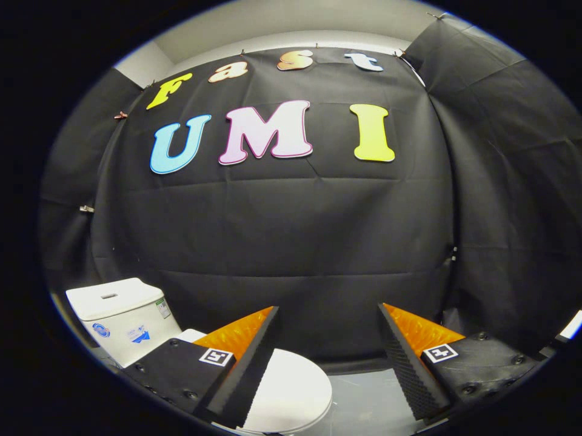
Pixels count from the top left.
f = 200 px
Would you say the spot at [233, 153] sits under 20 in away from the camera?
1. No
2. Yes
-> 1.
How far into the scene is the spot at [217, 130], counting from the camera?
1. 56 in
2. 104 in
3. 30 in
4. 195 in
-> 3.
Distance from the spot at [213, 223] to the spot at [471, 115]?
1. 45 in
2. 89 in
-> 1.
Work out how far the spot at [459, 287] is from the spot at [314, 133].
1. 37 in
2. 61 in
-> 1.
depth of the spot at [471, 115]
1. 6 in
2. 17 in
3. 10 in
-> 2.
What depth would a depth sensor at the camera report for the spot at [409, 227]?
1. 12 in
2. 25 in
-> 2.
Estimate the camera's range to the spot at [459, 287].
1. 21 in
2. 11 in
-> 1.
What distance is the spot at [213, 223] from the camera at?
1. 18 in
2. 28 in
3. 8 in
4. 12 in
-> 2.
